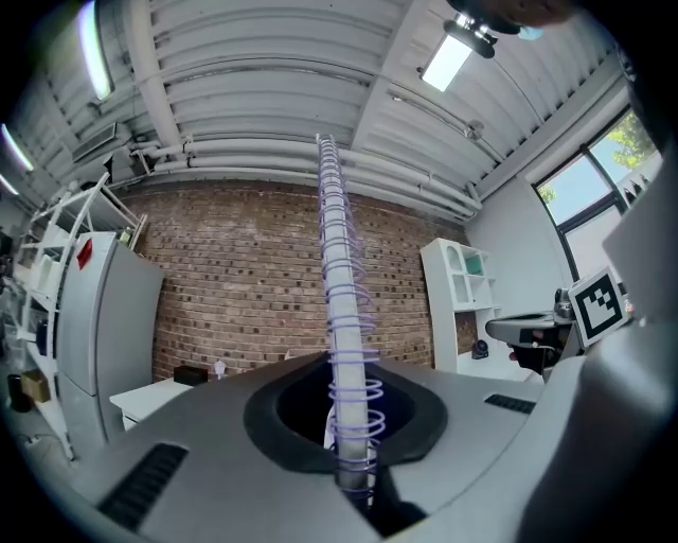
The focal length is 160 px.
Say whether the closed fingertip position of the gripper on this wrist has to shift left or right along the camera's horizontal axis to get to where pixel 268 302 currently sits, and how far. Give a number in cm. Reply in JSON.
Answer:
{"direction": "left", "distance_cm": 50.5}

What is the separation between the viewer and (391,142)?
1.353m

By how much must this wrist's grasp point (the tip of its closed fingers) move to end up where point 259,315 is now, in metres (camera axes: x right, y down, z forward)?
(-0.563, 0.248, 0.923)

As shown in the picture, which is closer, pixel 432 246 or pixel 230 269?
pixel 230 269

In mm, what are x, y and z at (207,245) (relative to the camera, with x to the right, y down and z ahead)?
(-1069, -221, 1081)

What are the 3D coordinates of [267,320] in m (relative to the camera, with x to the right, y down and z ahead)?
(-0.493, 0.338, 1.037)

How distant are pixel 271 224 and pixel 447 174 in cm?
218.5

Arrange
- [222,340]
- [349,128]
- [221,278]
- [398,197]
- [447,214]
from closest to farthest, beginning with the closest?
[222,340]
[221,278]
[349,128]
[398,197]
[447,214]

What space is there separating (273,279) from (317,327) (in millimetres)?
476

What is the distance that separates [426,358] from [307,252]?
4.578 ft

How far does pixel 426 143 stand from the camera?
131.9 cm

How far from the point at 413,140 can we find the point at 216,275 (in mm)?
2239

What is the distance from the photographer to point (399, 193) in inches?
63.06

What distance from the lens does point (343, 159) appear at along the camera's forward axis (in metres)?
1.213

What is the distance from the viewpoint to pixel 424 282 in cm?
147.3

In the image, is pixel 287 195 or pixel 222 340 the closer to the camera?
pixel 222 340

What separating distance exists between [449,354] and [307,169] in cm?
199.6

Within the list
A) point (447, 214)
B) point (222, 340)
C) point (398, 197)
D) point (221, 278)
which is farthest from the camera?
point (447, 214)

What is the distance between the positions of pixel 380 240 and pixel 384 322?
0.774 metres

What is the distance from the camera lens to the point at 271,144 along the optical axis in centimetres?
103.7

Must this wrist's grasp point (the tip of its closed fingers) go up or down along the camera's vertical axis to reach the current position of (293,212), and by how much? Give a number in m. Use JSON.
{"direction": "up", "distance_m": 0.598}

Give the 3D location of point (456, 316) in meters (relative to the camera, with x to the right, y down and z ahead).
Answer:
(1.239, 0.464, 1.427)

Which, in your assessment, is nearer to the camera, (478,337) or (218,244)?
(218,244)

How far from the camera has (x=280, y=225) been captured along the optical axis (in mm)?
1296

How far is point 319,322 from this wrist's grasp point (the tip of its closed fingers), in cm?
106.9

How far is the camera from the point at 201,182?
124.2cm

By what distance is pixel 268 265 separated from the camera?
116.3 cm
